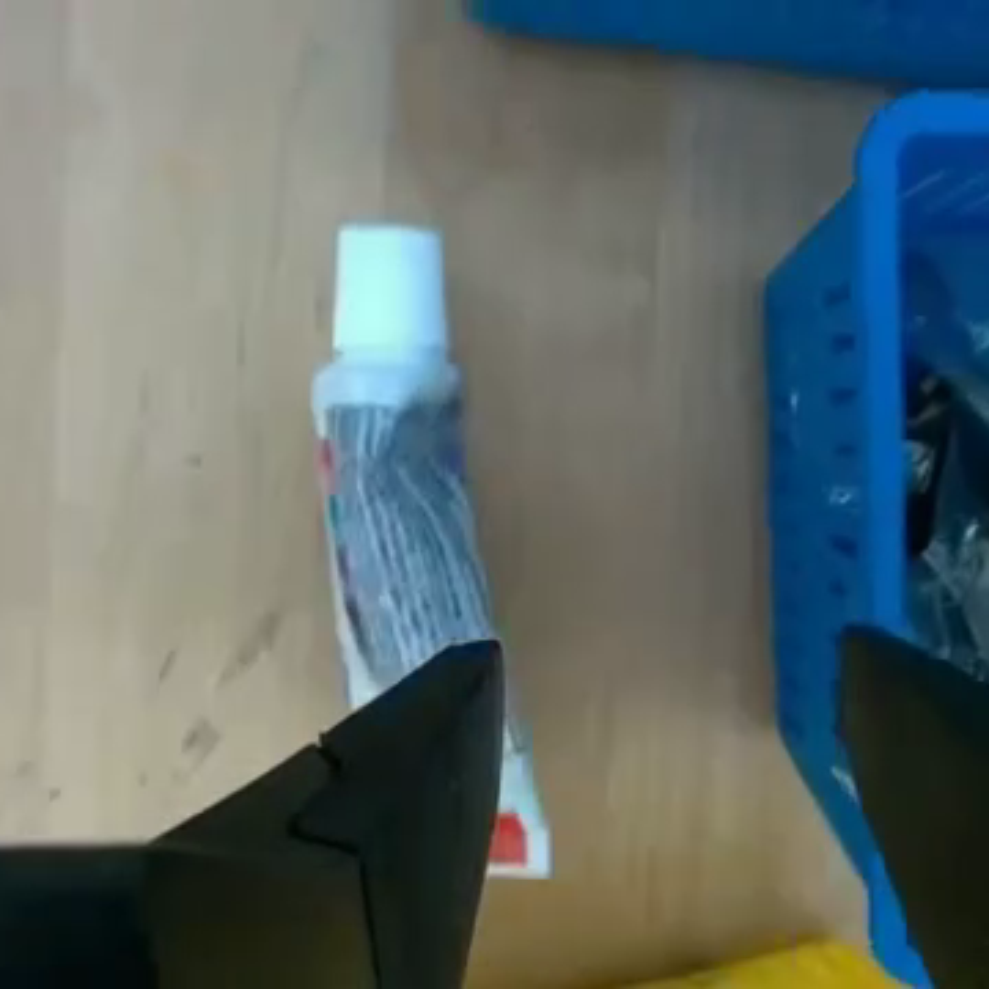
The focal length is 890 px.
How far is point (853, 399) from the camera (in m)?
0.115
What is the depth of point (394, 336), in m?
0.128
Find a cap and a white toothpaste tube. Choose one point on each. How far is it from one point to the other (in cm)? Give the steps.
Cap: pixel (391, 311), depth ~ 12.9 cm
White toothpaste tube: pixel (407, 572), depth ~ 13.0 cm
Difference across the image ~ 3.8 cm
Depth difference = 13.0 - 12.9 = 0.1 cm
Straight-line distance = sqrt(difference across the image**2 + depth difference**2) = sqrt(3.8**2 + 0.1**2) = 3.8 cm
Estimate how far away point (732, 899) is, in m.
0.170
